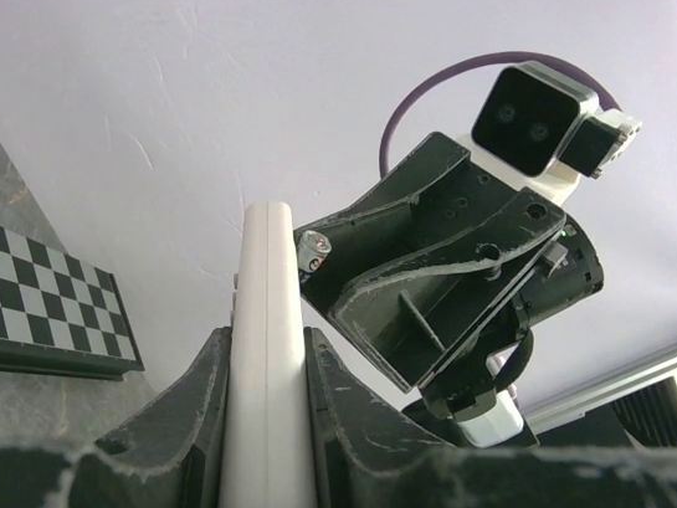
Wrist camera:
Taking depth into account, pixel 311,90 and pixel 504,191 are 23 inches apart.
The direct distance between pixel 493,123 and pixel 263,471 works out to 9 inches.
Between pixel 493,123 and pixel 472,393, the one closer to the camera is pixel 493,123.
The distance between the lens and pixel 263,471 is 4 inches.
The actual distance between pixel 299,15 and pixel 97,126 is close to 13 inches.
